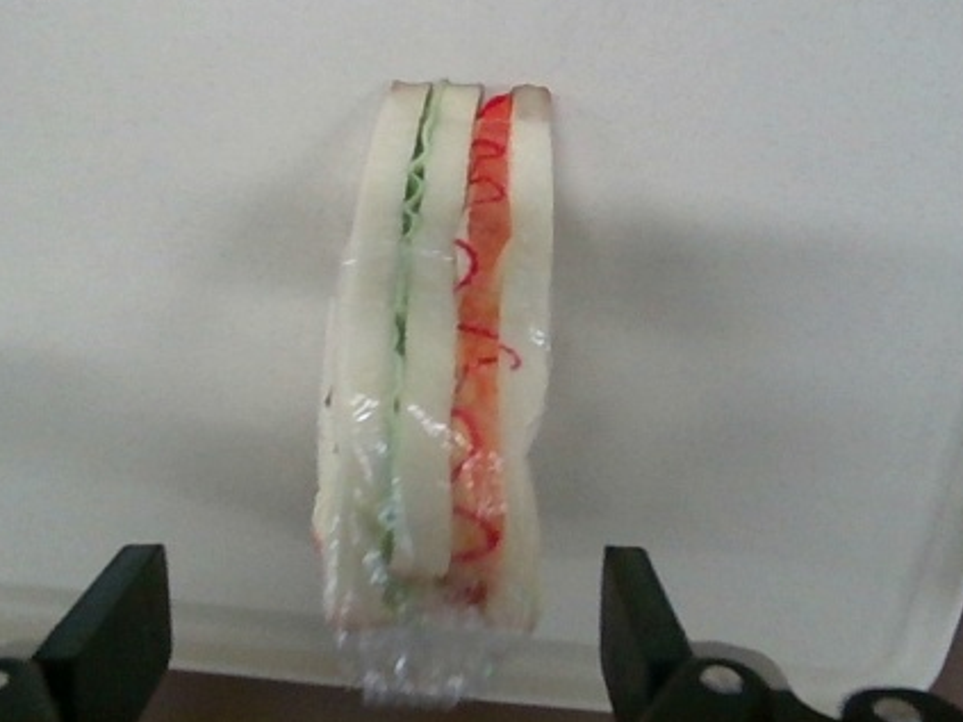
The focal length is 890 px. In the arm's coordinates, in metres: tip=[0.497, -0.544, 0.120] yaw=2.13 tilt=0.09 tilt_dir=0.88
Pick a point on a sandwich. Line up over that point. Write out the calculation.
Sandwich: at (433, 370)
Spot straight below the gripper: (395, 514)
Offset right in the image ≈ 0.008 m
Offset up in the image ≈ 0.027 m
Image right, in the arm's axes = (cos(yaw), sin(yaw)) = (cos(2.13), sin(2.13)) = (-0.531, 0.848)
Image up, in the arm's axes = (-sin(yaw), cos(yaw)) = (-0.848, -0.531)
Move = offset right × image right + offset up × image up = 0.008 × (-0.531, 0.848) + 0.027 × (-0.848, -0.531) = (-0.027, -0.008) m
Goal = tip + move = (0.497, -0.544) + (-0.027, -0.008) = (0.470, -0.552) m
Distance to move = √((-0.027)² + (-0.008)²) = 0.028 m
Lined up already (within 0.02 m)? 0.028 ≥ 0.02, so no
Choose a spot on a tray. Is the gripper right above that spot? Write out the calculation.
Tray: at (67, 185)
Spot straight below the gripper: (395, 514)
Offset right in the image ≈ -0.096 m
Offset up in the image ≈ 0.058 m
Image right, in the arm's axes = (cos(yaw), sin(yaw)) = (cos(2.13), sin(2.13)) = (-0.531, 0.848)
Image up, in the arm's axes = (-sin(yaw), cos(yaw)) = (-0.848, -0.531)
Move = offset right × image right + offset up × image up = -0.096 × (-0.531, 0.848) + 0.058 × (-0.848, -0.531) = (0.002, -0.112) m
Goal = tip + move = (0.497, -0.544) + (0.002, -0.112) = (0.499, -0.656) m
Distance to move = √(0.002² + (-0.112)²) = 0.112 m
Lined up (within 0.02 m)? 0.112 ≥ 0.02, so no
